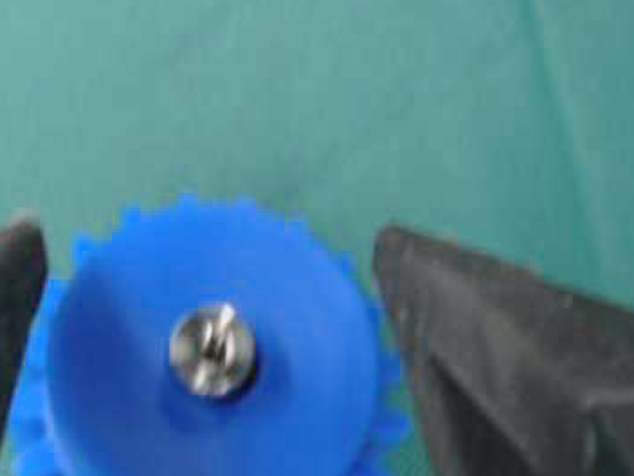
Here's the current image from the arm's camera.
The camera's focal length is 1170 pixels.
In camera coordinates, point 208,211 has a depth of 7.0 inches.
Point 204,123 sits 9.1 inches from the camera.
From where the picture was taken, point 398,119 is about 9.4 inches away.
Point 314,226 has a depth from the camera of 9.0 inches.
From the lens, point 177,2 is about 9.5 inches away.
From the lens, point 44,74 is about 9.1 inches away.
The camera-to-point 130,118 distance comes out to 9.1 inches.
